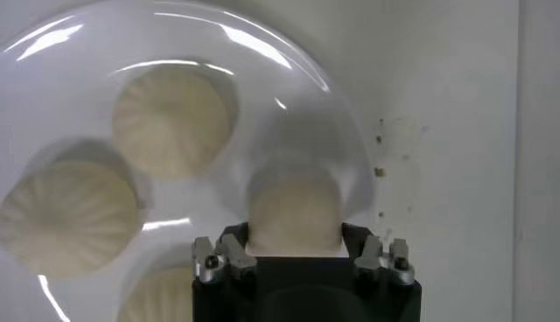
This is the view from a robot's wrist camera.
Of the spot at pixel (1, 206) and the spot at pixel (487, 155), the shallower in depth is the spot at pixel (1, 206).
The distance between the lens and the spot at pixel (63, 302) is 0.213m.
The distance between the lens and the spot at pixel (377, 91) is 0.258m.
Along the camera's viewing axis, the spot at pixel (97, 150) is 0.214m out.
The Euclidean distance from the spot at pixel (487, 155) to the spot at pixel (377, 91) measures 0.131m.
